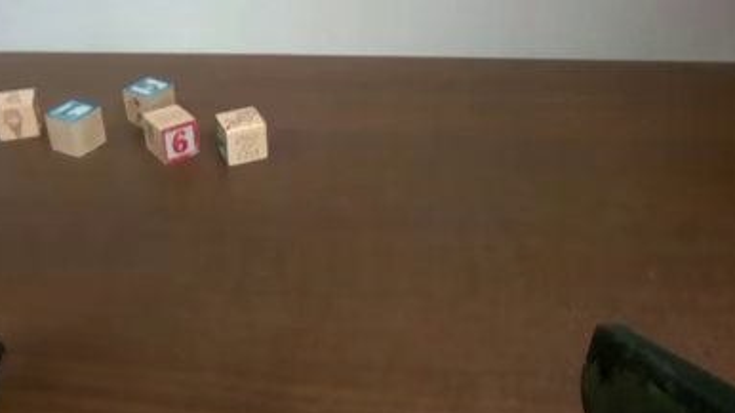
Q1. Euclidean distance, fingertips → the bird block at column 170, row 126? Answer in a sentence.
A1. The distance separating the bird block at column 170, row 126 from the fingertips is 14.2 in.

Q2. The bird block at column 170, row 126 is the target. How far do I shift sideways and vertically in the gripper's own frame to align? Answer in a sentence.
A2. The alignment correction needed for the bird block at column 170, row 126 in the tool frame is 3.4 in left and 4.5 in down.

